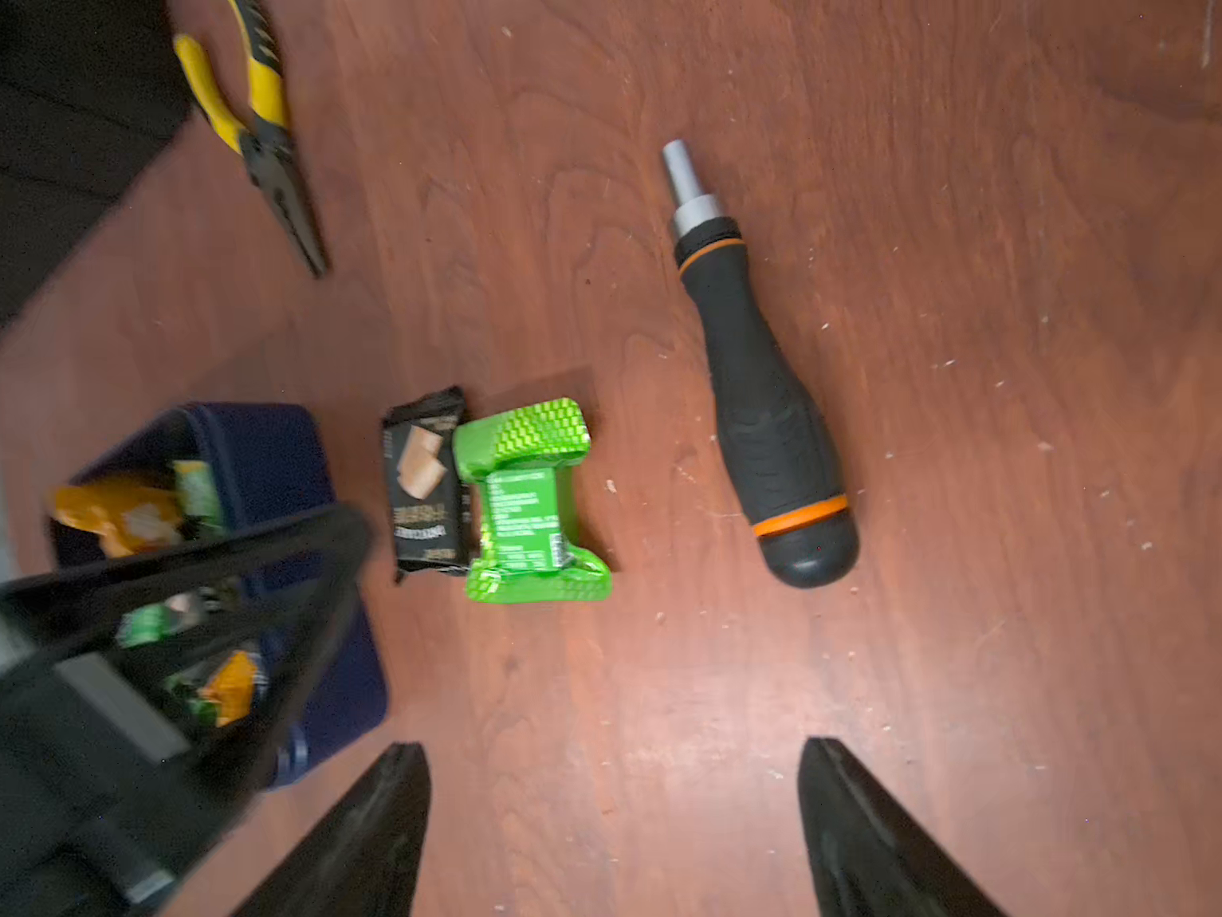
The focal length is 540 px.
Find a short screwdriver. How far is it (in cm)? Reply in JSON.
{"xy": [772, 433], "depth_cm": 17.1}
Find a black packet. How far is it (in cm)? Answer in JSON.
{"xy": [432, 520], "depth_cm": 26.0}
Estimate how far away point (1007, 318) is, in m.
0.170
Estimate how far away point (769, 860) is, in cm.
21.7
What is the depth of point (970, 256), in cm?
17.3
